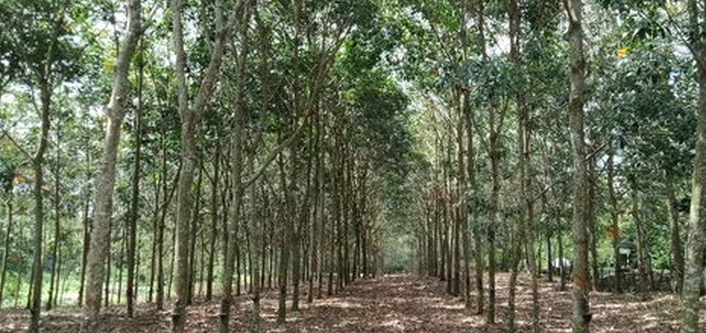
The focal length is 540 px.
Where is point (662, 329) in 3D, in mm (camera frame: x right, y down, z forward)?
(8780, 4607, 14560)

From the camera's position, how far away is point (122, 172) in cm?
3014

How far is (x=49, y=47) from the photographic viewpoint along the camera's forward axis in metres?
13.9

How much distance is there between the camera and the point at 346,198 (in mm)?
28052

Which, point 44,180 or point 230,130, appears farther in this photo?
point 44,180

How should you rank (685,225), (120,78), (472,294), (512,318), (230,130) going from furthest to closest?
1. (685,225)
2. (472,294)
3. (230,130)
4. (512,318)
5. (120,78)

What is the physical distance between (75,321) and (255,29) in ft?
40.8

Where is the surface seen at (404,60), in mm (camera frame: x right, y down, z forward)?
(1600, -3261, 16496)

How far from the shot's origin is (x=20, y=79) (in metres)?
15.3

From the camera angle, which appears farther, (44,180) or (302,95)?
(44,180)

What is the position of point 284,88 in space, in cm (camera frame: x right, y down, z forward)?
(-219, -250, 1765)

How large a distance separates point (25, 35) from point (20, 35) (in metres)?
0.40

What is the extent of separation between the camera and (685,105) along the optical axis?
9.20 m

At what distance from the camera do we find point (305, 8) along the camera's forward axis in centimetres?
1542

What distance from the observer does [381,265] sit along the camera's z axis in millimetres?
74454

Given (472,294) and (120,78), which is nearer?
(120,78)

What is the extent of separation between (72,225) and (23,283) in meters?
32.5

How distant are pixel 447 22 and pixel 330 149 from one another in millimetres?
10022

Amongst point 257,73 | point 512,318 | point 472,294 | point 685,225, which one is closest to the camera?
point 512,318

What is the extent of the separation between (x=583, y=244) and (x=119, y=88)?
6.89m

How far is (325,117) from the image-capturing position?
71.7 feet

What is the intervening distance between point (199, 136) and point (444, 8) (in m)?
8.49

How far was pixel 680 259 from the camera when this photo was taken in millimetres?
18963
